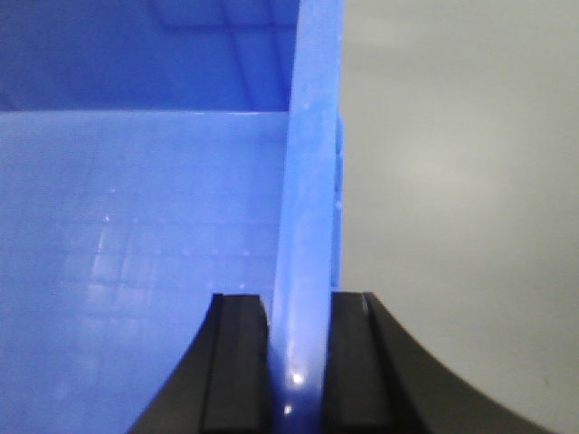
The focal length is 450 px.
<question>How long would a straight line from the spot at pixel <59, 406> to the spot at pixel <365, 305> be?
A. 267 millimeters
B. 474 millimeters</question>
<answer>A</answer>
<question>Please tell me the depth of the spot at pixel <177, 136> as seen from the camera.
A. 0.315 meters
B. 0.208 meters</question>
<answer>A</answer>
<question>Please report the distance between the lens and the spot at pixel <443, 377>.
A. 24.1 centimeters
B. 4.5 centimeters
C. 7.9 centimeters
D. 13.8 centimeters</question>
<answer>C</answer>
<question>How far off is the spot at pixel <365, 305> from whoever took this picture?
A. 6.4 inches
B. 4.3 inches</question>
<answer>B</answer>
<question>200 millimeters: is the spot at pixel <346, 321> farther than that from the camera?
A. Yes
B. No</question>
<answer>B</answer>
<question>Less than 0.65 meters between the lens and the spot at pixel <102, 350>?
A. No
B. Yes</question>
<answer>B</answer>
